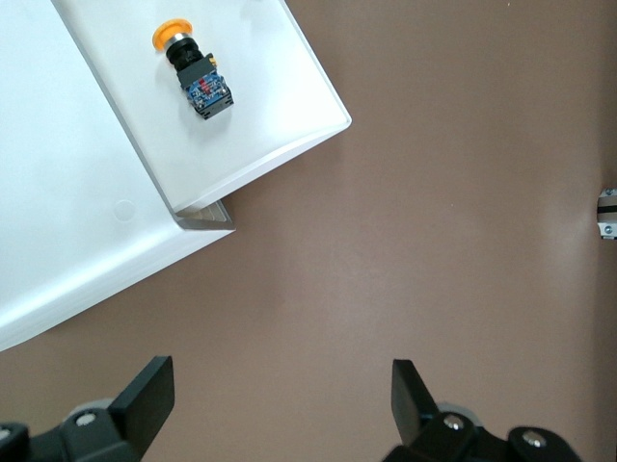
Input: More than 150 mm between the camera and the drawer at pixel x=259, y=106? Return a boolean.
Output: True
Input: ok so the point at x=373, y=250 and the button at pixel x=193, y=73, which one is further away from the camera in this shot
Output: The point at x=373, y=250.
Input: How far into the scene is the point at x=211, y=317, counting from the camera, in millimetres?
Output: 565 mm.
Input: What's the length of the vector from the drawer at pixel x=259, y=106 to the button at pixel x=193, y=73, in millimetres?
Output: 65 mm.
